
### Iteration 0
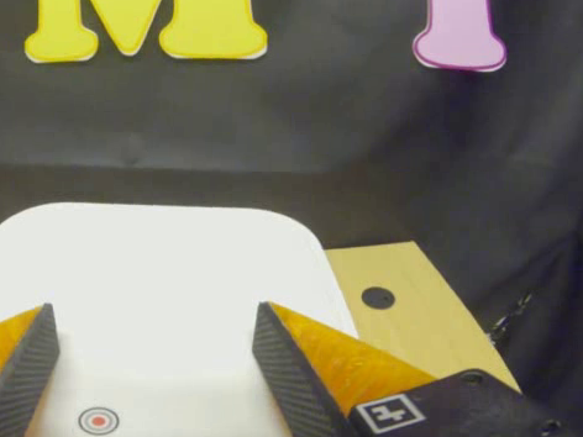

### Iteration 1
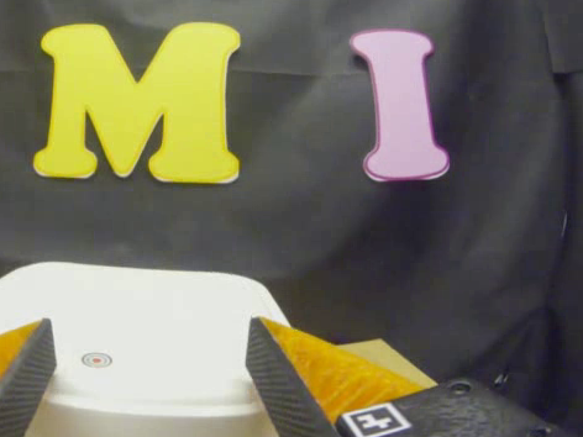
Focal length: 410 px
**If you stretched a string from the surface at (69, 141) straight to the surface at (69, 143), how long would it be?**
~0.5 centimetres

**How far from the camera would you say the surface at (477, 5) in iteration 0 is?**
~47.7 centimetres

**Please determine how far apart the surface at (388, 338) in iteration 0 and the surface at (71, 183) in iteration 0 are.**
~55.0 centimetres

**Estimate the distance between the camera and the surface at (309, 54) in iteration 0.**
~50.5 centimetres

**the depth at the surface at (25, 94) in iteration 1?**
~53.4 centimetres

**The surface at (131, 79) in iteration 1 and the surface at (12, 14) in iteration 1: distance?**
~30.1 centimetres

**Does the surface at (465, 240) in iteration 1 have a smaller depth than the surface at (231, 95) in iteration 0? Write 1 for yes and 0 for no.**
0

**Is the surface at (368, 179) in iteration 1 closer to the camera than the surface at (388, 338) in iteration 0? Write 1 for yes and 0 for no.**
0

